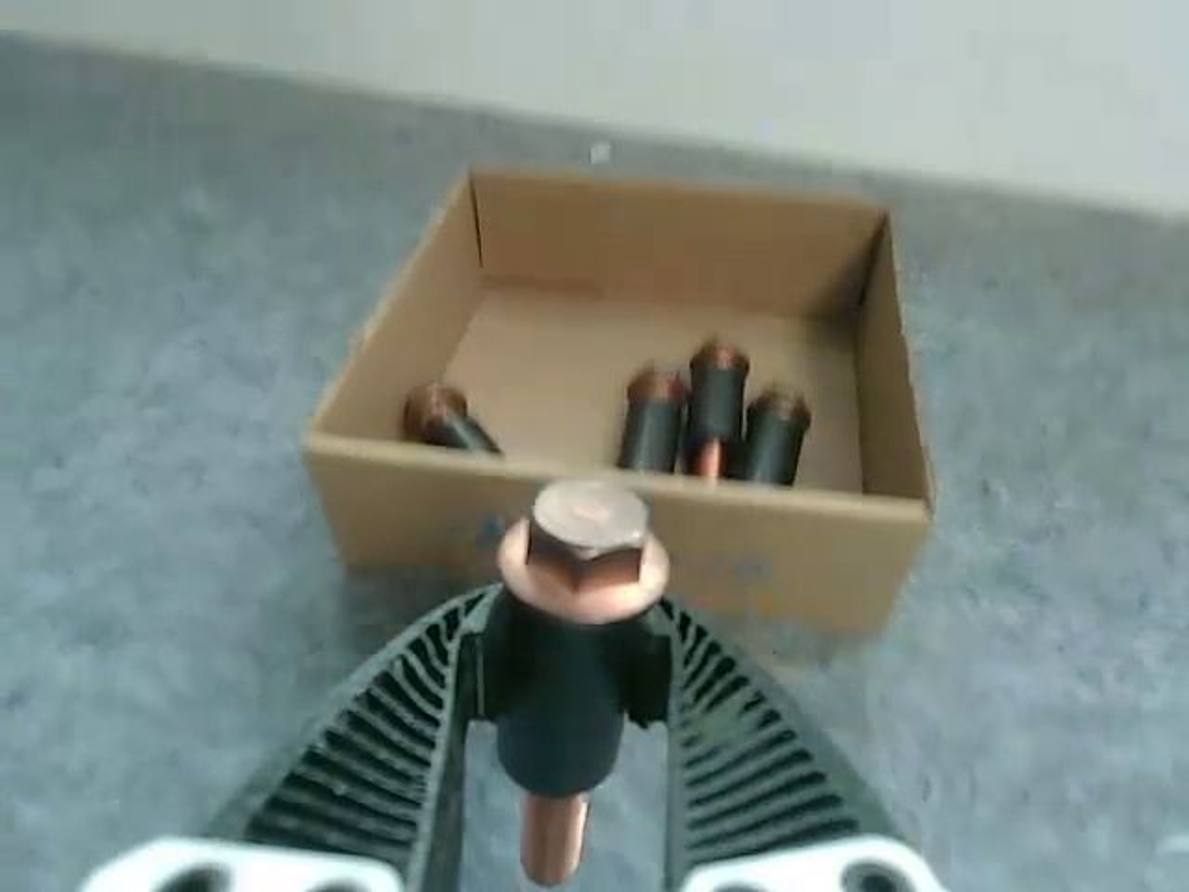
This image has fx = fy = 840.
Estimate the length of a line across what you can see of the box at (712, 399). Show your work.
Physical span ≈ 15.7 cm
Opposite edges: (349, 351), (918, 427)
Apparent span = √((918 - 349)² + (427 - 351)²) = 574 px
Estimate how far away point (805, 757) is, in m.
0.09
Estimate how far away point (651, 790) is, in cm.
19.6
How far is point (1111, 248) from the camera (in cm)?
37.3
